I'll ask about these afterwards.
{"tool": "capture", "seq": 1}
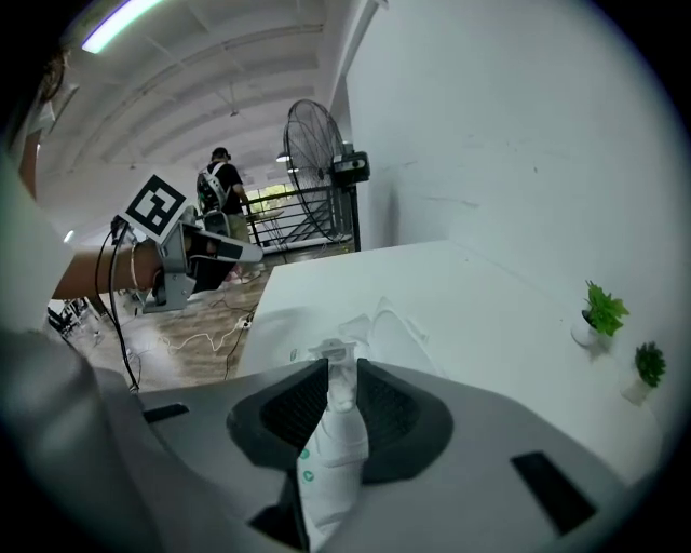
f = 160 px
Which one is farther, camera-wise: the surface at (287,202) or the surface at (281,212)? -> the surface at (287,202)
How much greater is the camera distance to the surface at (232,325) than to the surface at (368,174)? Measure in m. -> around 0.541 metres
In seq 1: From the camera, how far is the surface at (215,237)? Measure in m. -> around 0.178 metres
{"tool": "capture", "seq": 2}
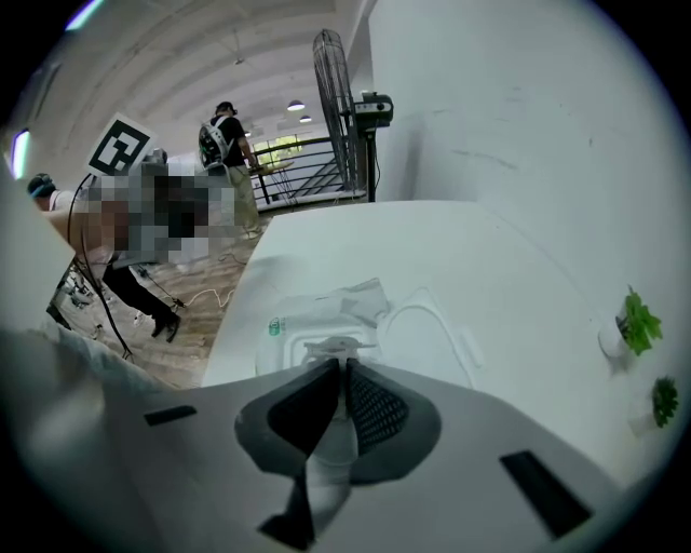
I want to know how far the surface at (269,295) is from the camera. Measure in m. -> around 0.194 metres
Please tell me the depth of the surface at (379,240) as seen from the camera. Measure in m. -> around 0.261 metres
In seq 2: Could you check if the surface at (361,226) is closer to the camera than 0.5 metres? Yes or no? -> yes
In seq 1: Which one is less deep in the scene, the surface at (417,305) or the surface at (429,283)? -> the surface at (417,305)
